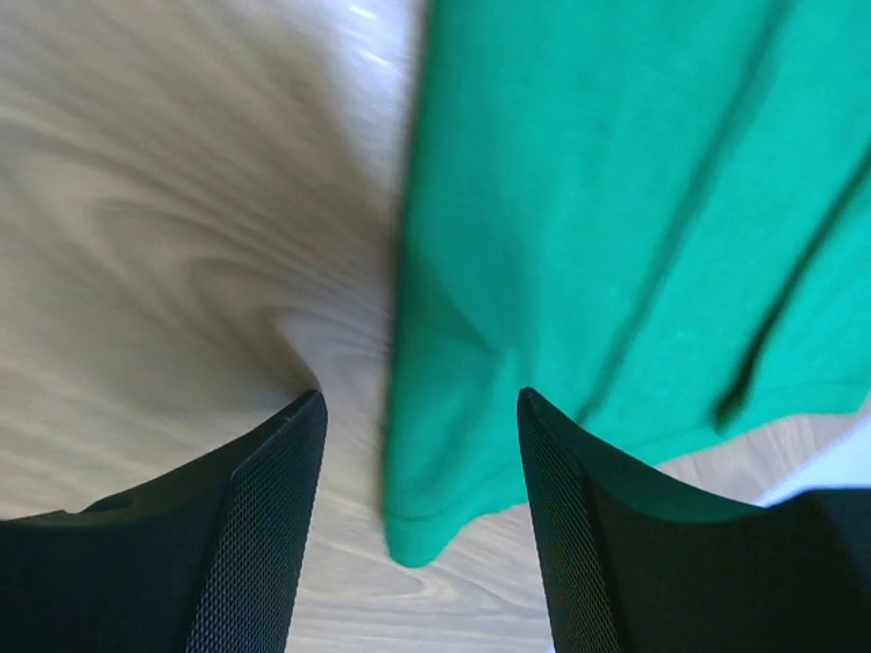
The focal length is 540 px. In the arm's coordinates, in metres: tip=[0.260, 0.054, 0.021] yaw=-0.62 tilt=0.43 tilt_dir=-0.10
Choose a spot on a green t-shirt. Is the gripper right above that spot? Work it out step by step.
Green t-shirt: at (636, 227)
Where the gripper would land: (406, 378)
Error right in the picture ≈ 0.073 m
Error up in the picture ≈ 0.034 m
Picture right, in the arm's axes = (cos(yaw), sin(yaw)) = (cos(-0.62), sin(-0.62)) = (0.814, -0.581)
Picture up, in the arm's axes = (-sin(yaw), cos(yaw)) = (0.581, 0.814)
Move = error right · picture right + error up · picture up = 0.073 · (0.814, -0.581) + 0.034 · (0.581, 0.814) = (0.079, -0.015) m
Goal = tip + move = (0.260, 0.054) + (0.079, -0.015) = (0.339, 0.039) m
Length of the move = √(0.079² + (-0.015)²) = 0.080 m
Lined up (within 0.02 m)? 0.080 ≥ 0.02, so no
